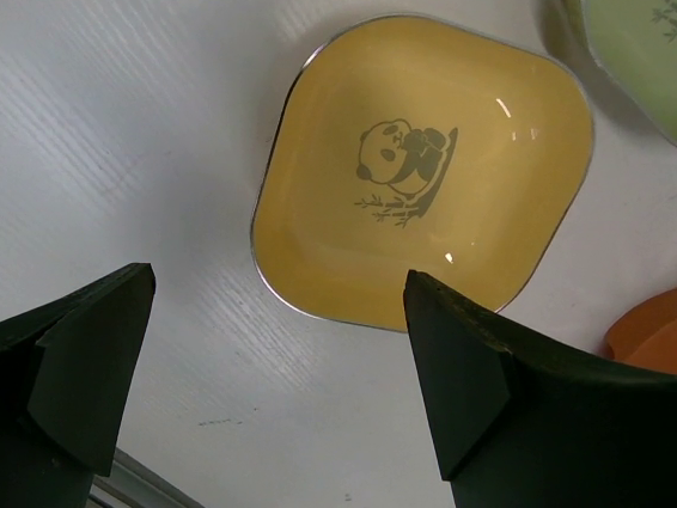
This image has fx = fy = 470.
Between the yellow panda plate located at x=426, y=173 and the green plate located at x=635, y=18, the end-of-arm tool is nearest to the yellow panda plate.
